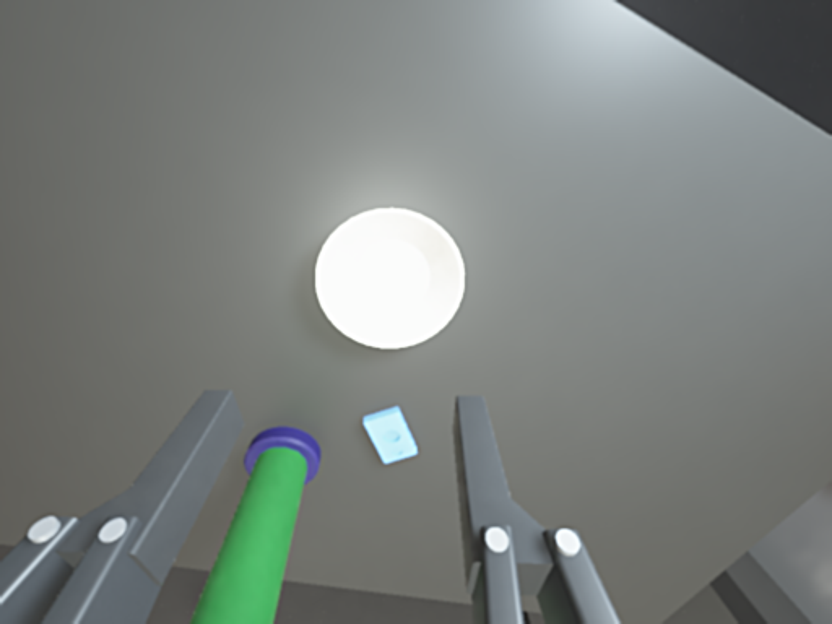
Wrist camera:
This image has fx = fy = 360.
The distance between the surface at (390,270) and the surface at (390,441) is 228 mm.
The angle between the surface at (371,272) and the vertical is 90°.
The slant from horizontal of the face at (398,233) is 29°.
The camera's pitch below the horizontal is 64°.
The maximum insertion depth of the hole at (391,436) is 6 mm.
